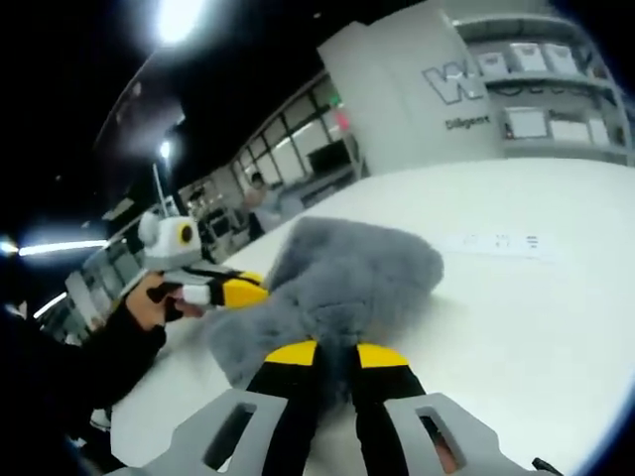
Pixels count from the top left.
the spot at pixel (379, 147) depth: 290 cm
distance camera to the spot at pixel (373, 73): 214 cm
farther-by the spot at pixel (268, 113) vs the spot at pixel (329, 179): 136 cm
depth to the spot at pixel (424, 229): 31 cm
less depth (the spot at pixel (390, 335) vs the spot at pixel (298, 165)): the spot at pixel (390, 335)
